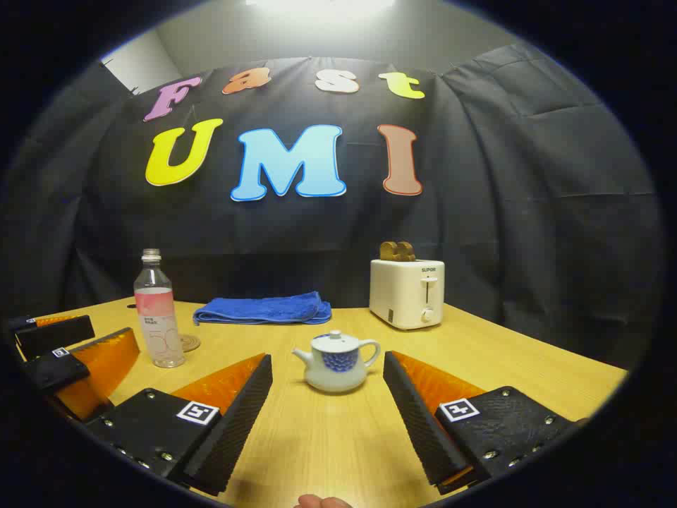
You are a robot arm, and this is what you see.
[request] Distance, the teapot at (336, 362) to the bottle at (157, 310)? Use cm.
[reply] approx. 24.8 cm
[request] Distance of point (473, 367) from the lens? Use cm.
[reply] approx. 24.9 cm
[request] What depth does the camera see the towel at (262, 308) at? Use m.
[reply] approx. 0.533 m
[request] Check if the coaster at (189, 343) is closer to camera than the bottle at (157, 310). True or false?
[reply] false
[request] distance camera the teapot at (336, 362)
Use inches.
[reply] approx. 8.9 in
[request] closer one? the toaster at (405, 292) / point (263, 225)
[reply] the toaster at (405, 292)
